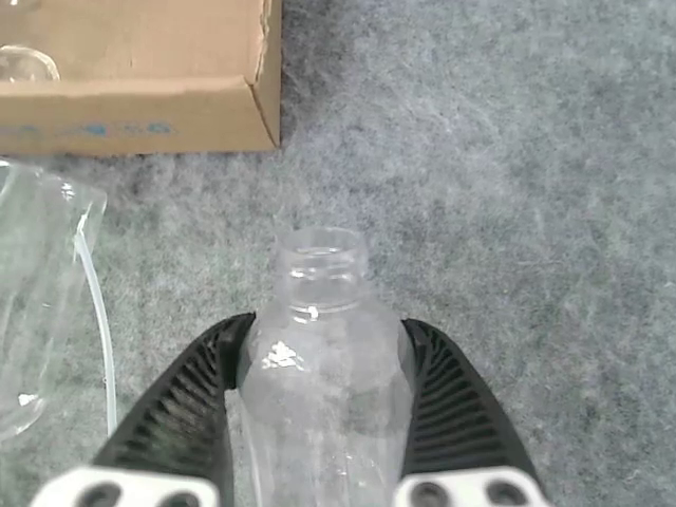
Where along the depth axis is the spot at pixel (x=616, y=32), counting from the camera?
7.5 inches
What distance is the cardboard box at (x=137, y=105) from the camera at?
5.8 inches
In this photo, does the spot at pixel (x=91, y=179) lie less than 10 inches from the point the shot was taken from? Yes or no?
Yes
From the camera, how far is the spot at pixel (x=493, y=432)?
3.5 inches
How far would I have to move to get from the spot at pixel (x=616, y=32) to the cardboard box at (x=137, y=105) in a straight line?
7.2 inches
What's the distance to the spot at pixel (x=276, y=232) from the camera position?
7.5 inches
